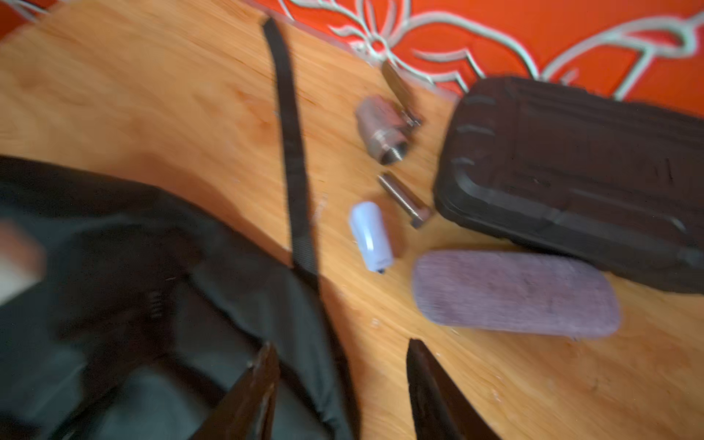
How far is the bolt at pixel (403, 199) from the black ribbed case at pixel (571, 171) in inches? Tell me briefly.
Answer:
5.3 in
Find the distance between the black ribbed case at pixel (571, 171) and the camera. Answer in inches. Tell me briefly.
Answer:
7.7 in, roughly.
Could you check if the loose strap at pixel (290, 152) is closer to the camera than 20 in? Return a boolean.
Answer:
True
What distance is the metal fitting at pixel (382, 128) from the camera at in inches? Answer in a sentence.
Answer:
I'd say 9.7 in.
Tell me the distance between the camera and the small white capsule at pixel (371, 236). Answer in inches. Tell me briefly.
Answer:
Depth: 8.4 in.
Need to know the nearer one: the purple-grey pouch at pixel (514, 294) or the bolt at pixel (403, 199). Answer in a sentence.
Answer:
The purple-grey pouch is closer to the camera.
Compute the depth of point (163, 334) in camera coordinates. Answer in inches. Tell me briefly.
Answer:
Roughly 7.5 in from the viewpoint.
